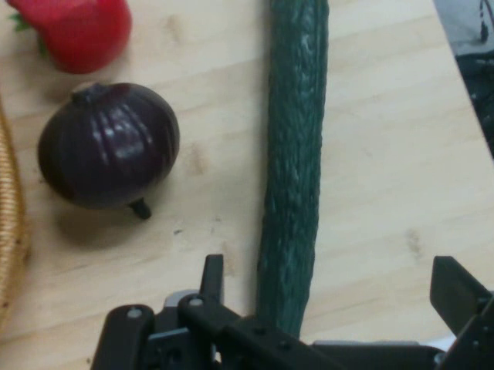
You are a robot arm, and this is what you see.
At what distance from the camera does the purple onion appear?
9.8 inches.
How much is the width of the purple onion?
2.8 inches.
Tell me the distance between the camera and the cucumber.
11.1 inches.
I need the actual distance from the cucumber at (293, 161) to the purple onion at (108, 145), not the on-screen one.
4.2 inches.
